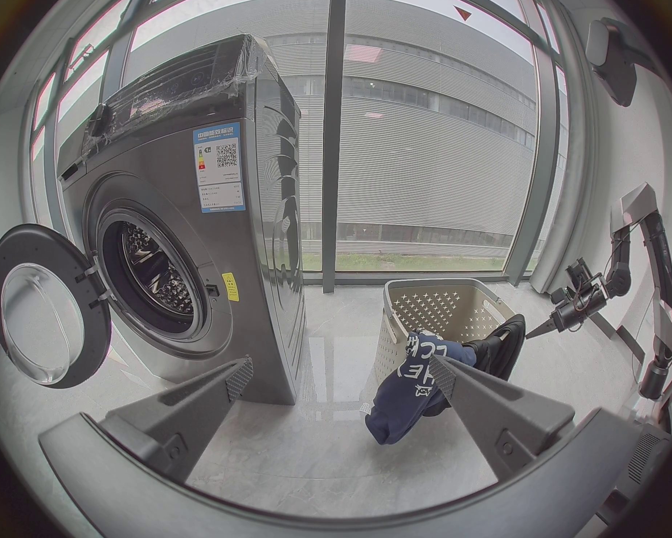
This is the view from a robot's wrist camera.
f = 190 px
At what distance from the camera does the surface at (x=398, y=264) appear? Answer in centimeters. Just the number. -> 120.2
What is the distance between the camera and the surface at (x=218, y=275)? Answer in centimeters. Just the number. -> 27.8
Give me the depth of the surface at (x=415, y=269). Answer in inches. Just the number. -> 48.5
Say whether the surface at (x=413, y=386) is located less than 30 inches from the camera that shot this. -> Yes.
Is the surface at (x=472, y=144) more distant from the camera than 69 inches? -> No.
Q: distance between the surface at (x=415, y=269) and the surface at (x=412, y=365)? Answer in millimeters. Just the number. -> 1004
